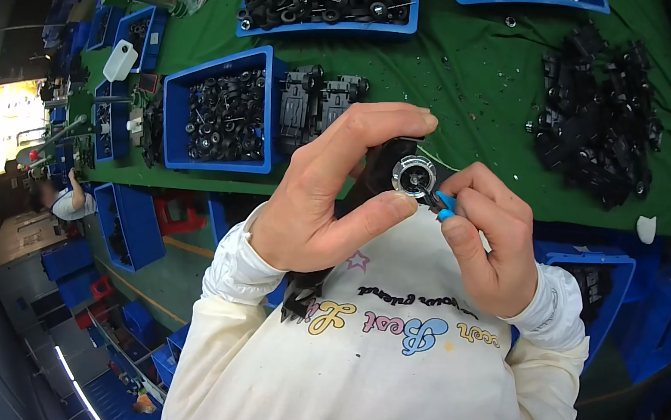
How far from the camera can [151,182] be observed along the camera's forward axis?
108.8 centimetres

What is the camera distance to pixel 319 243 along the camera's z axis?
16.3cm

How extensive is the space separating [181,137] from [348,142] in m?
1.00

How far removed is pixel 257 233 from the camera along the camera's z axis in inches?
7.92

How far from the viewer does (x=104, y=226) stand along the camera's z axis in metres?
1.69

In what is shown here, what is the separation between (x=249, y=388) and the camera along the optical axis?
17.6cm

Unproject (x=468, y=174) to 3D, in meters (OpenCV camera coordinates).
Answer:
(0.099, -0.026, 0.180)

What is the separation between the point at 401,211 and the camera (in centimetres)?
14.7

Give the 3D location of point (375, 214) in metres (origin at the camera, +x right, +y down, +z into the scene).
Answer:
(0.023, 0.002, 0.150)

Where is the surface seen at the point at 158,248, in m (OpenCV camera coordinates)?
(-1.302, 0.292, 1.631)

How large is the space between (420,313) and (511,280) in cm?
9.8

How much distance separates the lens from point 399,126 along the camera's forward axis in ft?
0.42

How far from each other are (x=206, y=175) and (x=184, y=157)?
113mm

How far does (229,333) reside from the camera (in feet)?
0.88

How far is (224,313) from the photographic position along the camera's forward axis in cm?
28.1
